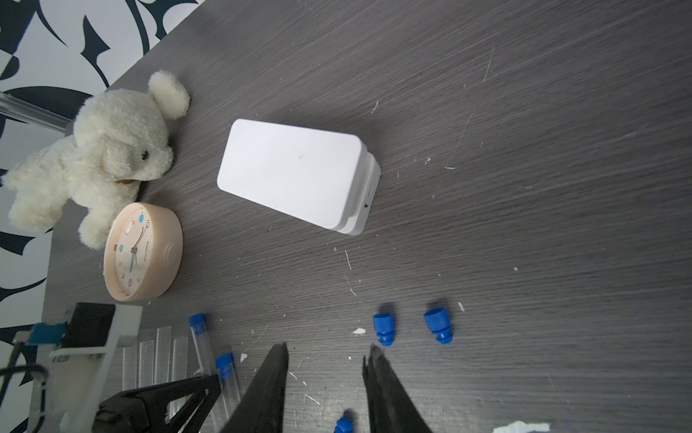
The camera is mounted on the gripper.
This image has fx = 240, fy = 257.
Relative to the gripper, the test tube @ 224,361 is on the left.
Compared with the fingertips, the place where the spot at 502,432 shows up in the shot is lower.
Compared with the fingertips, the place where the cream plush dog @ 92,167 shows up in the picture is higher.
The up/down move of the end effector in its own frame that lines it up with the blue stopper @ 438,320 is 0.049 m down.
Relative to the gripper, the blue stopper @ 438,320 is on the right.
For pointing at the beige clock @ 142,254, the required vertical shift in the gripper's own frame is down.
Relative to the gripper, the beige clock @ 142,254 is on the left.
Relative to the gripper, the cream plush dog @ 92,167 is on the left.
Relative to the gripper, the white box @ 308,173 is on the left.
